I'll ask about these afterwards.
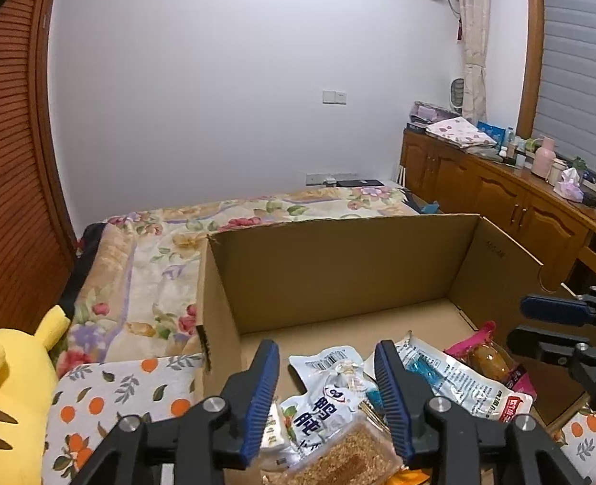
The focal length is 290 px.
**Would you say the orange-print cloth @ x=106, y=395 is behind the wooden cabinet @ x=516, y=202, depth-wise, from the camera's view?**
no

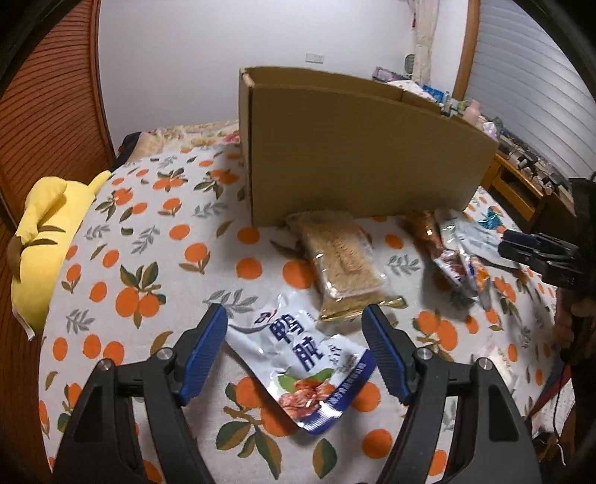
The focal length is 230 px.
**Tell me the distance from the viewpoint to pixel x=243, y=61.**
1.383 m

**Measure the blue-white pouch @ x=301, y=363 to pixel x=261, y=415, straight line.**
0.041 m

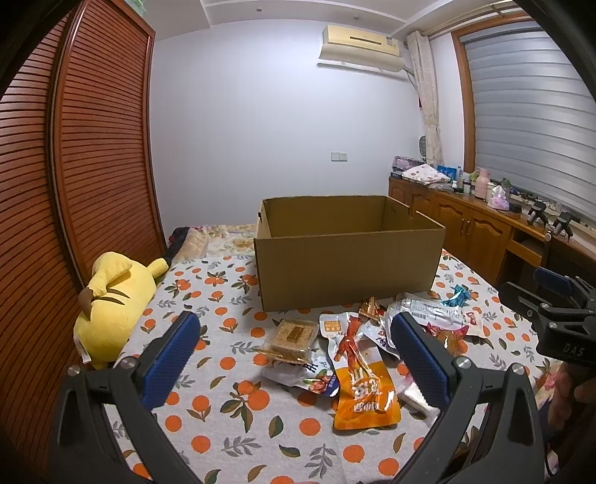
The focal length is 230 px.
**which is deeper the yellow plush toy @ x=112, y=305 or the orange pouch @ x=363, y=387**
the yellow plush toy

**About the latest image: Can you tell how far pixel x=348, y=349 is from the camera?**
0.249 m

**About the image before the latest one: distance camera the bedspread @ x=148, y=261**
0.167 m

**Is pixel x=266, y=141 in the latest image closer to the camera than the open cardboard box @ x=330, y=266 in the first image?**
no

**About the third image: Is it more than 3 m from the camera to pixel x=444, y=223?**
no

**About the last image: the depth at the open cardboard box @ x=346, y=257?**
0.314 m

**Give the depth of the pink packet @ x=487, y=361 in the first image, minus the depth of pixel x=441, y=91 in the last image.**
-1.290 m

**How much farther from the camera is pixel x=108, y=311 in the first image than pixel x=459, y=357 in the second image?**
0.474 m

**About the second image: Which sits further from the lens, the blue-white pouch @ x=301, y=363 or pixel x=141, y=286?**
pixel x=141, y=286

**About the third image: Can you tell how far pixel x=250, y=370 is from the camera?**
0.242 m

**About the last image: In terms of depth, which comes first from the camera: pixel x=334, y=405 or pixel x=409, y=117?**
pixel x=334, y=405

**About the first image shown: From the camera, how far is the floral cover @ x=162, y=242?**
0.997 m

